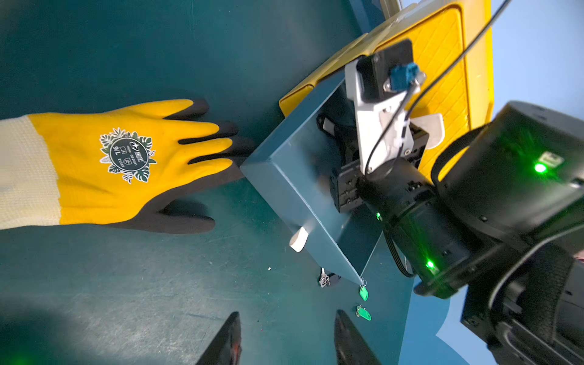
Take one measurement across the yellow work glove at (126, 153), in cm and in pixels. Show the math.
True size: about 10.0 cm
Opposite edges: (126, 107), (126, 227)
Apparent size = 227 - 107 = 120 px
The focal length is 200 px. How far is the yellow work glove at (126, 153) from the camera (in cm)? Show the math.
Depth = focal length * true size / apparent size = 200 * 10.0 / 120 = 16.7 cm
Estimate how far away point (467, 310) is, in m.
0.131
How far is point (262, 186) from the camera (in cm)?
18.5
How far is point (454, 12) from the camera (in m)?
0.163
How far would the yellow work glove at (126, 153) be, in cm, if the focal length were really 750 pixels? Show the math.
Depth = focal length * true size / apparent size = 750 * 10.0 / 120 = 62.5 cm
